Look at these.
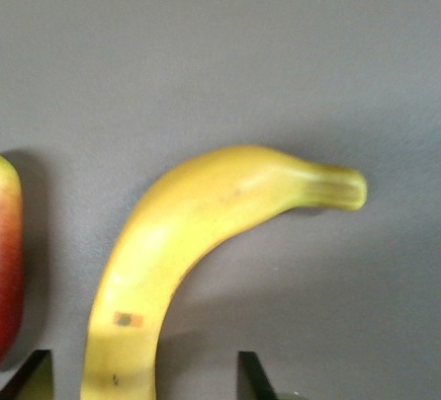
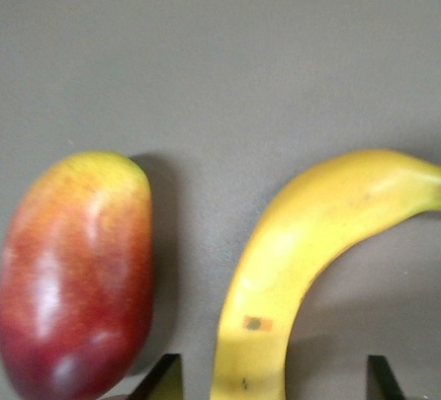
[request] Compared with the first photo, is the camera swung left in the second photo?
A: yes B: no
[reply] A: yes
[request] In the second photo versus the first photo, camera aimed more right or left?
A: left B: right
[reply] A: left
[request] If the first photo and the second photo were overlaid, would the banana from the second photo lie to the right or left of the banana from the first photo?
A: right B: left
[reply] A: right
